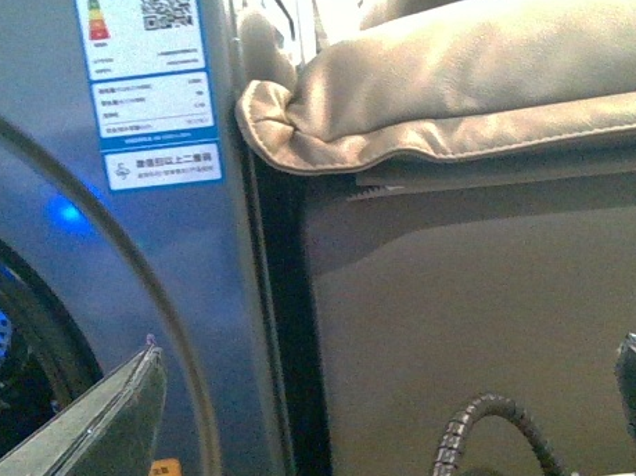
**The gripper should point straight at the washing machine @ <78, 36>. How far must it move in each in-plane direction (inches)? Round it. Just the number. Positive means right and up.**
[-6, +1]

